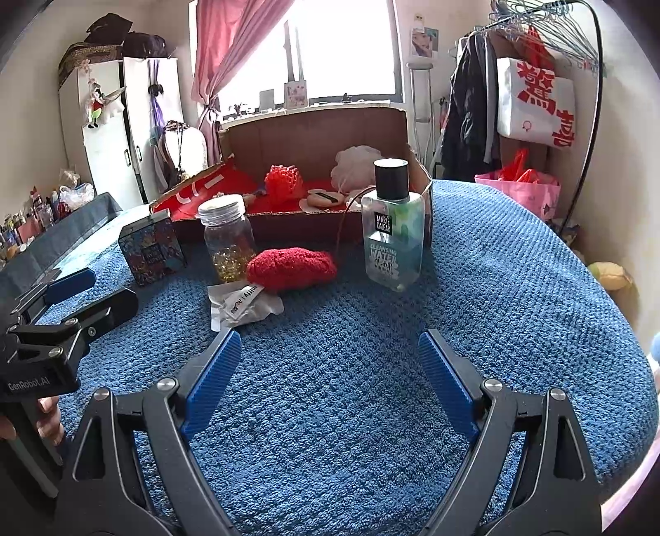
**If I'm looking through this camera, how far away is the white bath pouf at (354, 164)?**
About 15.2 inches.

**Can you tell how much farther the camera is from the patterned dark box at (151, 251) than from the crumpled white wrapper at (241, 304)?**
About 1.7 inches.

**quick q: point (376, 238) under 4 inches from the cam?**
No.

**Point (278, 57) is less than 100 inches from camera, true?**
Yes.

